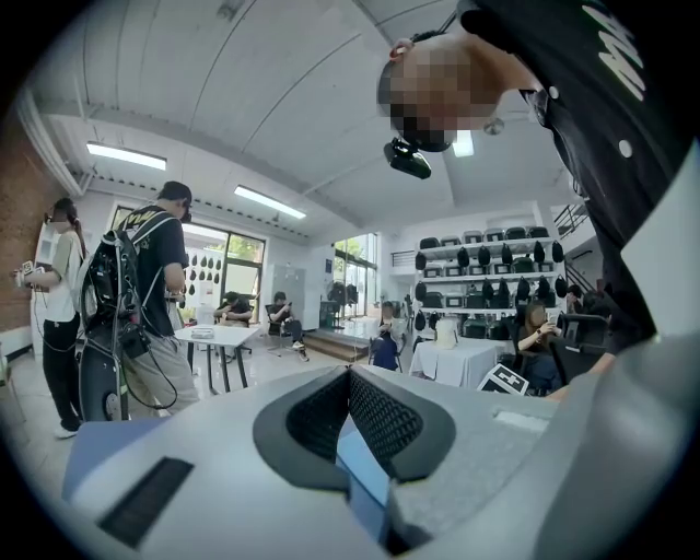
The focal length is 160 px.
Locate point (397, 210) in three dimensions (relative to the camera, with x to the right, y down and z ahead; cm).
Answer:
(95.1, -140.1, 306.5)

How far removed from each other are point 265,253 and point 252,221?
857 millimetres

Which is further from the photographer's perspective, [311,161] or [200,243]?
[200,243]

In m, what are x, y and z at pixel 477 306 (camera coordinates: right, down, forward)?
(1.768, 0.356, 1.946)

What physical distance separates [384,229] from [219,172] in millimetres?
3182

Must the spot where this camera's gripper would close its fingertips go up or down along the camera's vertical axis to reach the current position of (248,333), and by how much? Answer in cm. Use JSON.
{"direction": "down", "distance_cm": 47.2}

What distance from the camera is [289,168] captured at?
2.03 meters

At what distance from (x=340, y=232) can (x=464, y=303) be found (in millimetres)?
3105

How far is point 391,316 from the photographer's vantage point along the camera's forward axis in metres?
2.45

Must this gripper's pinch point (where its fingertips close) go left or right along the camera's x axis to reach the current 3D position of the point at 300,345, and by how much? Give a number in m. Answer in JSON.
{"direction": "left", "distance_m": 0.820}

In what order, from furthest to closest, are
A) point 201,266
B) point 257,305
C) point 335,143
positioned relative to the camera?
1. point 257,305
2. point 201,266
3. point 335,143

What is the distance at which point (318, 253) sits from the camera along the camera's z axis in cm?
524.7

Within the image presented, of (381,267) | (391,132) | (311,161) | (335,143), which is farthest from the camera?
(381,267)

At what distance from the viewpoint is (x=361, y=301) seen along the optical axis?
21.931 ft

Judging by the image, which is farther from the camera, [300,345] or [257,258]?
[257,258]

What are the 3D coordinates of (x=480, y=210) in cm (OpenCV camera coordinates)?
(222.8, -120.2, 225.6)

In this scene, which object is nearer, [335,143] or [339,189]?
[335,143]

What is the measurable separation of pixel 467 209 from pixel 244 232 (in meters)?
4.77

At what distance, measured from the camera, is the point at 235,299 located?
2672 millimetres

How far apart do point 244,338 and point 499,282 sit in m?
3.00

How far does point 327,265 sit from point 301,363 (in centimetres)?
350.8

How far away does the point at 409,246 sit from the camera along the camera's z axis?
6836 mm

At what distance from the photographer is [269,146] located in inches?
62.61

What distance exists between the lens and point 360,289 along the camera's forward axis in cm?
658.9

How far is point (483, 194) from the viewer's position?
2159 mm

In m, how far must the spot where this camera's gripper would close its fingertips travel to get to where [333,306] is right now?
5.35

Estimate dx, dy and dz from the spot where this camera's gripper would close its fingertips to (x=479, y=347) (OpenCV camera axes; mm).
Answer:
(1381, 655, 1323)
